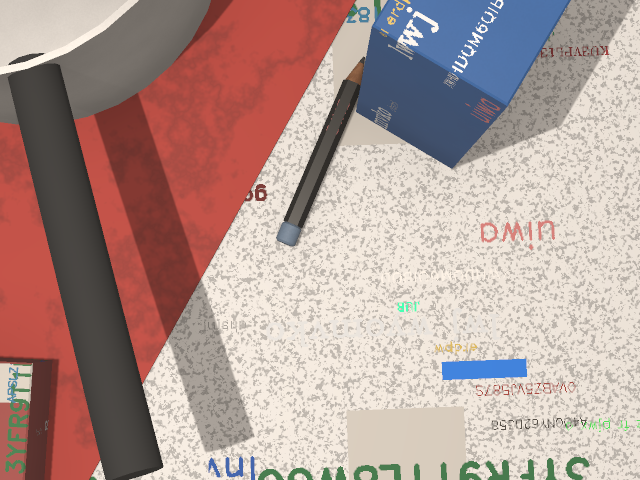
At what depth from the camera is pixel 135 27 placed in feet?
1.479

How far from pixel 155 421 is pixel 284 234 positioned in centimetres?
11.4

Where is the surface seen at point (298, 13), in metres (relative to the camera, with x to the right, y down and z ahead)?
(-0.011, -0.116, 0.544)

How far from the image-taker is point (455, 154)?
0.503m

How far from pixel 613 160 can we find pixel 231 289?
0.205 metres

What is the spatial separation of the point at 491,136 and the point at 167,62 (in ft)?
0.553

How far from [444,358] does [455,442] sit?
0.042 m

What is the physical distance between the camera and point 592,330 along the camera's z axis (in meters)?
0.534

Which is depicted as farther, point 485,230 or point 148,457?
point 485,230

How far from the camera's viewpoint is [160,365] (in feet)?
1.744

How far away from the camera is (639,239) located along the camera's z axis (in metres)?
0.537

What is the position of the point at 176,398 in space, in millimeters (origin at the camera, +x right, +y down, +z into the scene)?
(-72, 79, 530)

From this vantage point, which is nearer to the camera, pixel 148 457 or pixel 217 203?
pixel 148 457

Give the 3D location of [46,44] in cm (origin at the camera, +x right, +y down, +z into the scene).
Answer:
(-13.9, -9.9, 53.8)

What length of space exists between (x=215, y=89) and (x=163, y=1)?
8.9cm

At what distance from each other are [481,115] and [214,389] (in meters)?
0.206

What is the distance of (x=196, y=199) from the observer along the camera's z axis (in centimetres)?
53.6

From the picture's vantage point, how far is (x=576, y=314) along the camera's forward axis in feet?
1.753

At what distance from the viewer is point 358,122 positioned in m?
0.541

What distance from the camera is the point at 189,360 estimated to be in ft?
1.745
